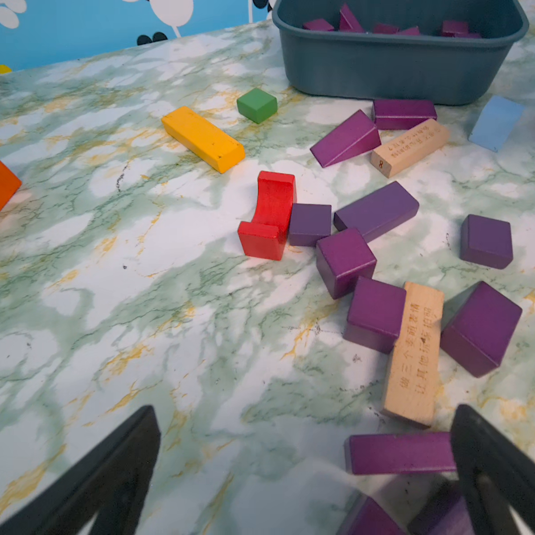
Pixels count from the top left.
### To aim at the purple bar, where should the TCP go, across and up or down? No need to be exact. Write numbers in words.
five centimetres right and five centimetres down

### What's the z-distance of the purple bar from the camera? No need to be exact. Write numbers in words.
fourteen centimetres

